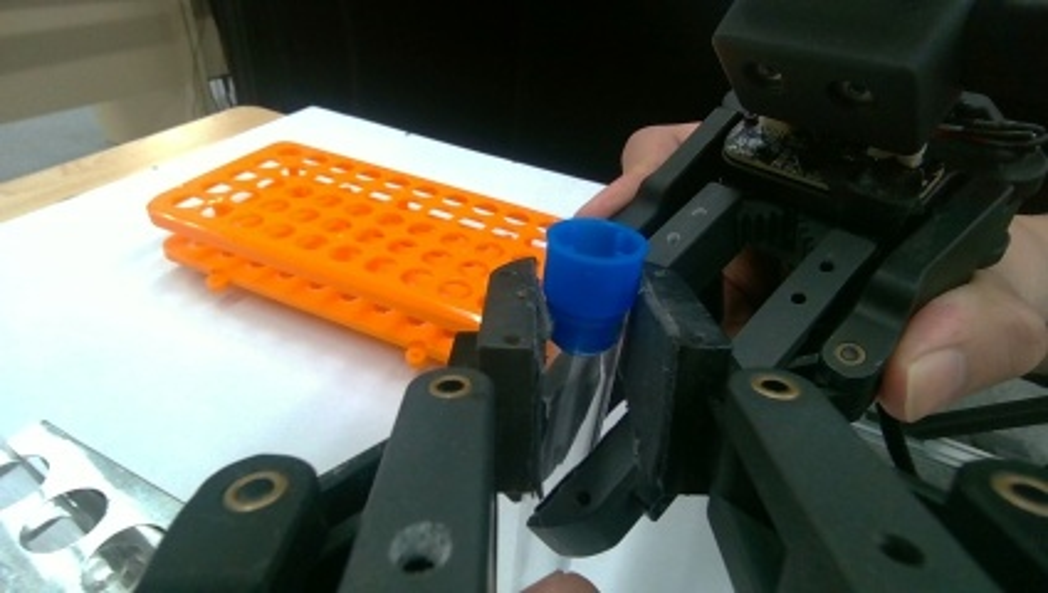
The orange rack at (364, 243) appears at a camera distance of 12.0 in.
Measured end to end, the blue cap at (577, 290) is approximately 0.9 in.
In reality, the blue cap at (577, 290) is 0.6 in wide.
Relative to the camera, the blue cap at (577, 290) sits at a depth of 3.6 in.
